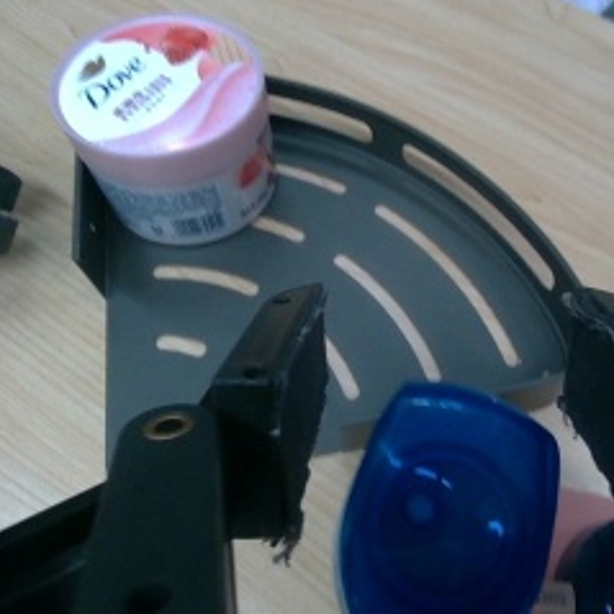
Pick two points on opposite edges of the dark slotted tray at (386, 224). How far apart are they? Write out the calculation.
Physical size: about 21.7 cm
Edges: (106, 299), (534, 224)
Size in pixels = sqrt((534 - 106)^2 + (299 - 224)^2) = 435 px
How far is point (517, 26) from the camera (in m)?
0.406
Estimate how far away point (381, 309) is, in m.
0.287
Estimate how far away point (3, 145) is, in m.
0.326
